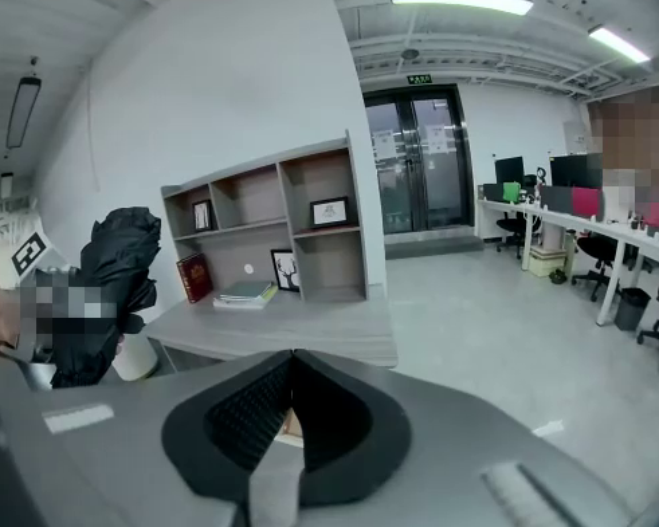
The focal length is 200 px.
[request] Which is farther from the spot the photo was taken from, the spot at (298, 142) or the spot at (317, 280)?
[reply] The spot at (317, 280)
[request] What depth would a depth sensor at the camera report for the spot at (141, 153) in mm? A rough figure will do.
[reply] ~814 mm
[request] At what distance from the camera does the spot at (424, 262) appear in mm? A rough figure will do.
[reply] ~3063 mm
[request] Need the closer of the spot at (465, 124) and the spot at (161, 366) to the camera.
[reply] The spot at (161, 366)
[request] What is the depth value of the spot at (254, 98) in mm? A rough figure will do.
[reply] ~690 mm
